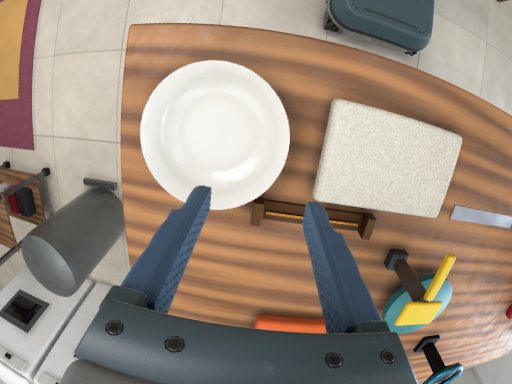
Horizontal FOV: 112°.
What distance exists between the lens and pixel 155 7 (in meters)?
0.992

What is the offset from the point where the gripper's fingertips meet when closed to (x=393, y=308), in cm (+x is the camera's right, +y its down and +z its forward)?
(25.4, 20.8, 23.9)

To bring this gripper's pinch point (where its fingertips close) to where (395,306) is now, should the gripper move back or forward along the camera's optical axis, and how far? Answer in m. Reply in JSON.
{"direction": "forward", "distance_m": 0.237}

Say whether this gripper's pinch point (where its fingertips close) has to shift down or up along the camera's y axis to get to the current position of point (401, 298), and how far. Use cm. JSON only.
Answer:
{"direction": "down", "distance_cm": 18.5}

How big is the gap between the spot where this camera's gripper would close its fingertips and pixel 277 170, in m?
0.146

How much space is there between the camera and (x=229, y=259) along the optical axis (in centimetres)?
41.7

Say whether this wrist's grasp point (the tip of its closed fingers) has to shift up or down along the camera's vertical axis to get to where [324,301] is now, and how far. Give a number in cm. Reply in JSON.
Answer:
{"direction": "down", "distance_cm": 3.6}

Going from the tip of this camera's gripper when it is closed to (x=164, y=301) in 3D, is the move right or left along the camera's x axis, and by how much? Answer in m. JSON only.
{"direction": "left", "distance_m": 0.032}

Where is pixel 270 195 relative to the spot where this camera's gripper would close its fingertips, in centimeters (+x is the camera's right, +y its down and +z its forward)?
(1.9, -0.4, 20.3)

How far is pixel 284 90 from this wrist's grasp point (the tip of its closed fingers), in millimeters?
206

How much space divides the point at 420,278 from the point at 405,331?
14.4cm

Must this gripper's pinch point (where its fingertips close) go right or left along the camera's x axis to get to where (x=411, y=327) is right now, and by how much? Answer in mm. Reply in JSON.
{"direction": "right", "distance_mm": 326}

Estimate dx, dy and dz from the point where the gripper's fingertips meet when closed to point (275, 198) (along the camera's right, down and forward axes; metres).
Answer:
(0.027, 0.000, 0.205)

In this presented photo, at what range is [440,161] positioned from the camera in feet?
1.037

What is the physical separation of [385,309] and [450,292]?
5.80 inches

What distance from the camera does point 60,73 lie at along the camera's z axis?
1.103 metres

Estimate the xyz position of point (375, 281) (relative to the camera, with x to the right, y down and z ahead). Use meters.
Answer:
(0.221, 0.165, 0.430)

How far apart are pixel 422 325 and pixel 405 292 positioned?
142 mm

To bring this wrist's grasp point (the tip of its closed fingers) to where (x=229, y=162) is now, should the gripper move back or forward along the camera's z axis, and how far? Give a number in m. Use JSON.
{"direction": "forward", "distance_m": 0.180}

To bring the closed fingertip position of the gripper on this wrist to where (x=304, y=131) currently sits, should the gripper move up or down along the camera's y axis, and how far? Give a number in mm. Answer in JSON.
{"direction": "up", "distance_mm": 89}
